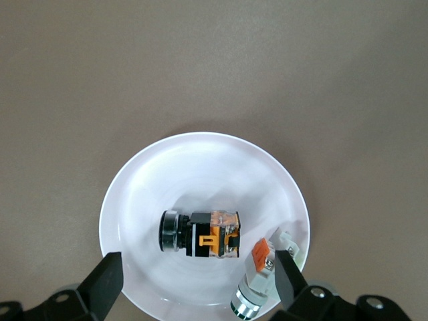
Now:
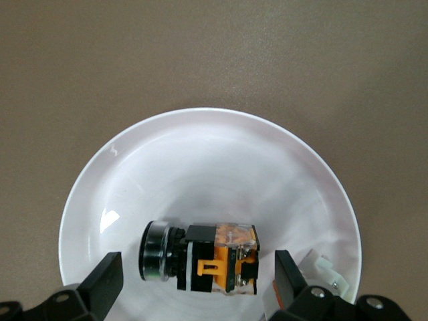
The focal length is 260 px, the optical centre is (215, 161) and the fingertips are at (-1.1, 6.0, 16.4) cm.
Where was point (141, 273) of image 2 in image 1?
[161, 246]
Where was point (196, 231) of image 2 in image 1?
[197, 216]
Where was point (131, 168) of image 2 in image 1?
[148, 173]
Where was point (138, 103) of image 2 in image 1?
[151, 125]
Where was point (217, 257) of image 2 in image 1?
[212, 233]
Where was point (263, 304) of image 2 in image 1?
[245, 266]
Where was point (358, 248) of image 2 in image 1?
[307, 225]
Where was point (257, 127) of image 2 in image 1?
[239, 144]
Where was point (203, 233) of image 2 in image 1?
[202, 218]
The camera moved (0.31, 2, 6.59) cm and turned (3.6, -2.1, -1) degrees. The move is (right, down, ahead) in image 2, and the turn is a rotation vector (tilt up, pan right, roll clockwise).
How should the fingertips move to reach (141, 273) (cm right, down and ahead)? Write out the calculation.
Same point in image 1: (161, 246)
Lens distortion: small
Corrected for the turn = (161, 246) rotated by (-3.6, 2.1, 1) degrees = (168, 263)
Parallax in x = 168 - 141 = 27 px
Pixels from centre = 168 - 215 = -47 px
Depth = (focal length * move right - pixels from centre * move ahead) / parallax = (260 * 0.31 - (-47) * 6.59) / 27 = (80.6 - (-309.73)) / 27 = 390.33 / 27 = 14.5 cm
Right of the camera = (x - centre x) * depth / focal length = (141 - 215) * 14.5 / 260 = -4.1 cm
Down from the camera = (y - centre y) * depth / focal length = (273 - 161) * 14.5 / 260 = 6.2 cm
Offset = (right, down, depth) - fingertips = (-4.1, 6.2, 14.5) - (-1.1, 6.0, 16.4) = (-3.0, 0.2, -1.9) cm
Would the fingertips close on that exact spot? maybe
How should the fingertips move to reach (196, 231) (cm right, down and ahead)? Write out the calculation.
Same point in image 1: (197, 216)
Lens distortion: small
Corrected for the turn = (197, 216) rotated by (-3.6, 2.1, 1) degrees = (205, 233)
Parallax in x = 205 - 196 = 9 px, too small to triangulate
Depth ≈ 15.5 cm
Right of the camera = (x - centre x) * depth / focal length = (196 - 215) * 15.5 / 260 = -1.1 cm
Down from the camera = (y - centre y) * depth / focal length = (231 - 161) * 15.5 / 260 = 4.2 cm
Offset = (right, down, depth) - fingertips = (-1.1, 4.2, 15.5) - (-1.1, 6.0, 16.4) = (0.0, -1.8, -0.9) cm
Would the fingertips close on that exact spot? no
